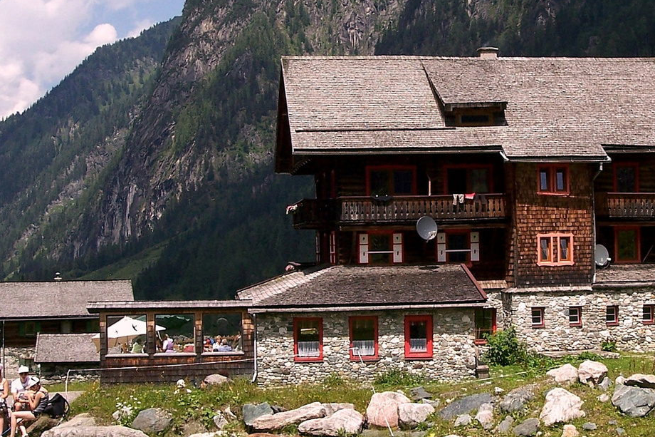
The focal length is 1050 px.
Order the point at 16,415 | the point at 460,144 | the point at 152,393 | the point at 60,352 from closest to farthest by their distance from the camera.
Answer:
the point at 16,415
the point at 152,393
the point at 460,144
the point at 60,352

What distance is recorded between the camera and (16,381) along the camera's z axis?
116 feet

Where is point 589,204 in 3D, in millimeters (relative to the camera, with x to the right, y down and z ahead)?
(11845, -604, 46838)

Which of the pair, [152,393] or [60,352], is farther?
[60,352]

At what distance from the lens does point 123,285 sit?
243ft

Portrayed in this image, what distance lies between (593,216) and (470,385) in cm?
1243

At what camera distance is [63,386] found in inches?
2117

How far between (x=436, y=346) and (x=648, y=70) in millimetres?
20966

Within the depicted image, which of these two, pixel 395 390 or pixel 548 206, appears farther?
pixel 548 206

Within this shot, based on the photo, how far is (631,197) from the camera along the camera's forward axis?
47739mm

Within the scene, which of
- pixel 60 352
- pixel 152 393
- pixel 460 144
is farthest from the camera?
pixel 60 352

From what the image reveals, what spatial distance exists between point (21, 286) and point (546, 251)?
41518 millimetres

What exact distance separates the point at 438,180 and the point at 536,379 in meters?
13.2

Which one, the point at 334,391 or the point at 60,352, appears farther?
the point at 60,352

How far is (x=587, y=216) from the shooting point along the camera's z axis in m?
46.8

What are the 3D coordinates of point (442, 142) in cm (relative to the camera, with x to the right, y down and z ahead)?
(509, -337, 4603)

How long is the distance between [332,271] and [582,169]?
483 inches

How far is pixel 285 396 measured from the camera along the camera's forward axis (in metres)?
37.4

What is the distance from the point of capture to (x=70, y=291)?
72883mm

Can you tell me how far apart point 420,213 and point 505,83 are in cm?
881

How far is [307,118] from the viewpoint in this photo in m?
46.6

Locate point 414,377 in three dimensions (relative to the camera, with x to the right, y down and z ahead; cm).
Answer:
(343, 627, 4155)

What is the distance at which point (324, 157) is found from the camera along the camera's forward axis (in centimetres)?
4681
